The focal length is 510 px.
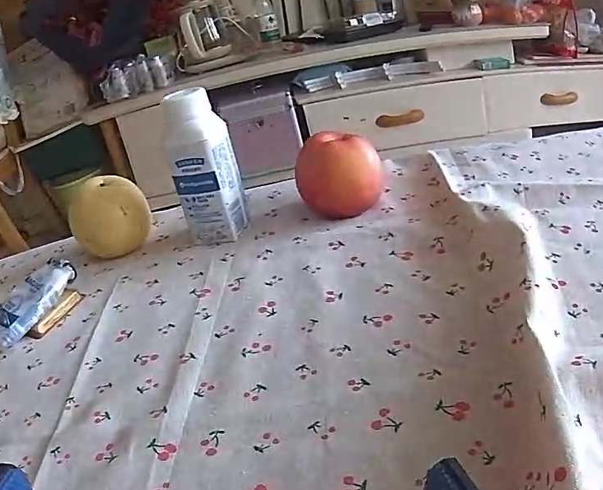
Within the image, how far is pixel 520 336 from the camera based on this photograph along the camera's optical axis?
0.262 metres

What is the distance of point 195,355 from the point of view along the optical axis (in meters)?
0.313

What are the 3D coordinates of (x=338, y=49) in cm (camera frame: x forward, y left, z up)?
(139.3, -11.7, 56.8)

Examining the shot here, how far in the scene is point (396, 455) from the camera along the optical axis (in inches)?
8.66

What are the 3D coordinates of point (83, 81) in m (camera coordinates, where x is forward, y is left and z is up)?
(1.500, 0.687, 0.562)

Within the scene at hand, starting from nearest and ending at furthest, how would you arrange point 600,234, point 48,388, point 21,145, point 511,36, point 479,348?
point 479,348 → point 48,388 → point 600,234 → point 511,36 → point 21,145

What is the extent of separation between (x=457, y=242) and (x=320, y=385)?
0.531ft

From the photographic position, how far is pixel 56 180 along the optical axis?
1591 millimetres

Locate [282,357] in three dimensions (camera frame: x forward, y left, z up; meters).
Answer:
(0.297, 0.011, -0.066)

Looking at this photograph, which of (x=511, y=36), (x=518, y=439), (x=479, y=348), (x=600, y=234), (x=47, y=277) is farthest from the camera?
(x=511, y=36)

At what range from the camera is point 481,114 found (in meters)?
1.452

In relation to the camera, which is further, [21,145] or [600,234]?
[21,145]

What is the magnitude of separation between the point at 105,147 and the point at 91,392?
4.579ft

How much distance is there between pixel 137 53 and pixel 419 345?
147.7 centimetres

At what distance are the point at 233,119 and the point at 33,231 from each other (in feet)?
2.888

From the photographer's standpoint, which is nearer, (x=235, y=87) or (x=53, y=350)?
(x=53, y=350)

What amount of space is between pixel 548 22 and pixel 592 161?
1.177 m

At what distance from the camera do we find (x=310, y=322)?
321mm

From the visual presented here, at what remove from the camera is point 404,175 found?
491 millimetres

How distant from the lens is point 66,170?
5.161ft

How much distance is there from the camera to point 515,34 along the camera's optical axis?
1.338 metres

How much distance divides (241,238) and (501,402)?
274mm

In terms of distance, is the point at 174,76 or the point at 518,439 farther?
the point at 174,76
